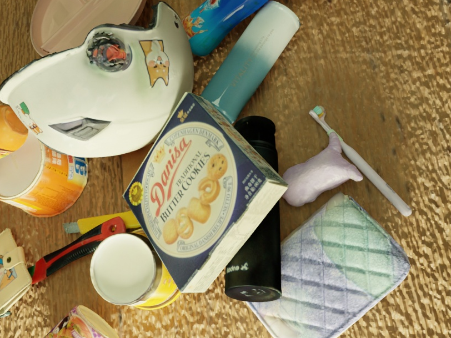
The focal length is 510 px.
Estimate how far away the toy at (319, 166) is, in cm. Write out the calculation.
Opposite edges: (283, 197), (344, 157)
True size across the line of sight ≈ 9.9 cm
Apparent size = √((344 - 283)² + (197 - 157)²) = 73 px
Distance = focal length · true size / apparent size = 510 · 9.9 / 73 = 69.2 cm
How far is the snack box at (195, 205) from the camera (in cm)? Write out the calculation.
Opposite edges: (250, 143), (158, 256)
True size across the line of sight ≈ 18.2 cm
Apparent size = √((250 - 158)² + (256 - 143)²) = 146 px
Distance = focal length · true size / apparent size = 510 · 18.2 / 146 = 63.6 cm
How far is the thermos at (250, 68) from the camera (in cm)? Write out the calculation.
Opposite edges: (286, 6), (217, 108)
True size across the line of sight ≈ 17.6 cm
Apparent size = √((286 - 217)² + (108 - 6)²) = 123 px
Distance = focal length · true size / apparent size = 510 · 17.6 / 123 = 73.0 cm
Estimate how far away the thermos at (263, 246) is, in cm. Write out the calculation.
Opposite edges: (252, 116), (252, 301)
True size across the line of sight ≈ 24.5 cm
Apparent size = 301 - 116 = 185 px
Distance = focal length · true size / apparent size = 510 · 24.5 / 185 = 67.5 cm
